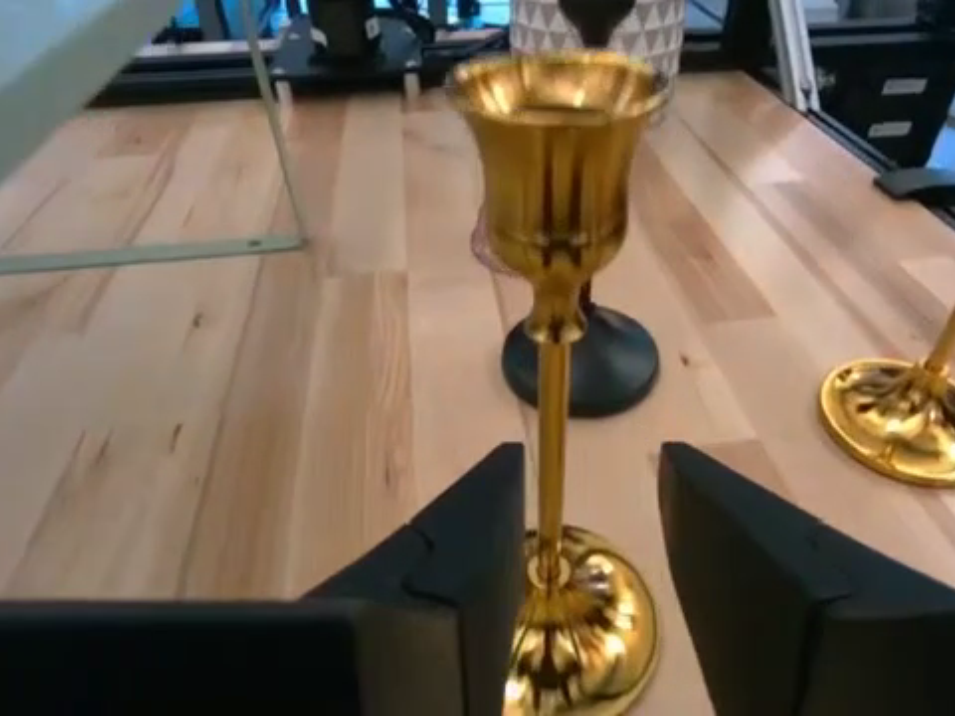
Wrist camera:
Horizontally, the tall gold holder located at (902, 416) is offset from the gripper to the right.
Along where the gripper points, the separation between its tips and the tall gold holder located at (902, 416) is 5.1 in.
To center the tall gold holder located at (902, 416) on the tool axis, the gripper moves 5.1 in to the right and 1.9 in down.
